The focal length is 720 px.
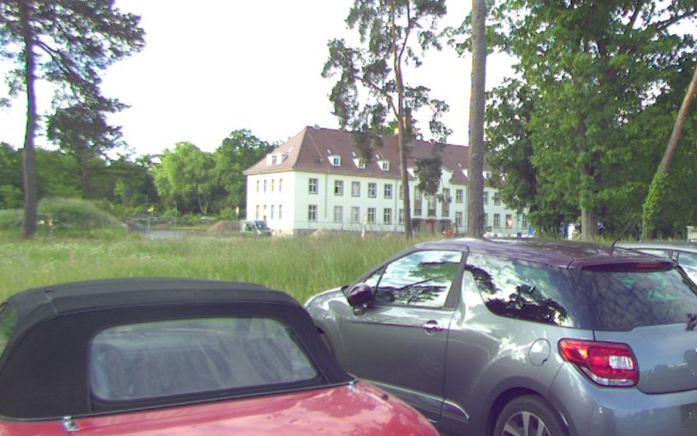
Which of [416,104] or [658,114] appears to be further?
[416,104]

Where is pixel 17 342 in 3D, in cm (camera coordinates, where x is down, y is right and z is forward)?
(45, -119, 290)

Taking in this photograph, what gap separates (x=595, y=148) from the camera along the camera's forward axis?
41.2 metres

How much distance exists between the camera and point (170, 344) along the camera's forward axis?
163 inches

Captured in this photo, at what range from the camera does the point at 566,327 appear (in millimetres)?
3919

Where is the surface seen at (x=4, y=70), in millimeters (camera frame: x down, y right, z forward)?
(-7169, -17052, 40554)

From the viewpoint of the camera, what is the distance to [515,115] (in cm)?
6999

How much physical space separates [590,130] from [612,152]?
1.80m

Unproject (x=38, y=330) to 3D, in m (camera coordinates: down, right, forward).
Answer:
(0.40, -1.11, 2.86)

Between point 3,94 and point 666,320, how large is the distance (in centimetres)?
4241

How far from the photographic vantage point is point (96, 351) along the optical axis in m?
3.86

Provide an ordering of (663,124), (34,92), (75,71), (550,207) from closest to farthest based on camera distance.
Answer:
(663,124)
(34,92)
(75,71)
(550,207)

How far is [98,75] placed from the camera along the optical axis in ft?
151

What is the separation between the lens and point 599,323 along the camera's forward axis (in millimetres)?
3647

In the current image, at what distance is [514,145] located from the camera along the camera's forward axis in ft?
232

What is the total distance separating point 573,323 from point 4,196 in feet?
289

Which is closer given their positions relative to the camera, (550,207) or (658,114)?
(658,114)

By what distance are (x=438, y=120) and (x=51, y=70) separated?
84.3 feet

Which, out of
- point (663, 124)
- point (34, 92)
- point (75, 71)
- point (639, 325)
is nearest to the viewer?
point (639, 325)

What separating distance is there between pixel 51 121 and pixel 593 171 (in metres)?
32.1

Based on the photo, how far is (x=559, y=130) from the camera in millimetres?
43164

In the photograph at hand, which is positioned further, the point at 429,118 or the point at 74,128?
the point at 429,118

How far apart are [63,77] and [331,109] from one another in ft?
57.0
